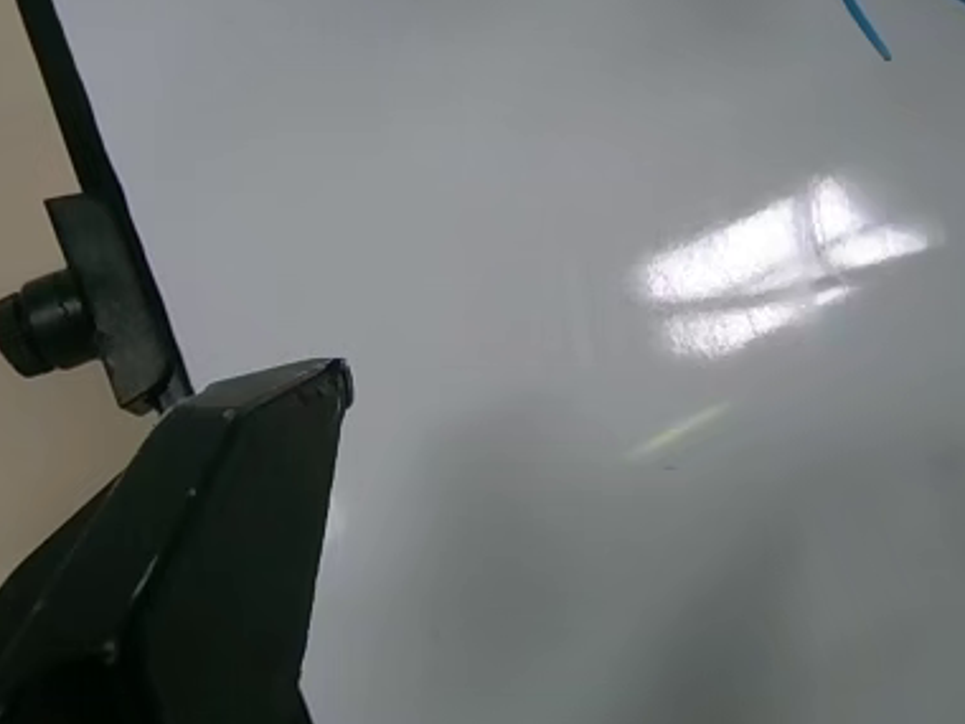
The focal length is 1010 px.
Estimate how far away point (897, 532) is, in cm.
14.9
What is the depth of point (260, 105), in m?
0.16
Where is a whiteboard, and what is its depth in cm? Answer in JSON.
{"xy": [679, 273], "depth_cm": 15.7}
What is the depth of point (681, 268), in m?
0.16
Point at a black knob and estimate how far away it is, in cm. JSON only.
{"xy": [39, 323], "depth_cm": 14.2}
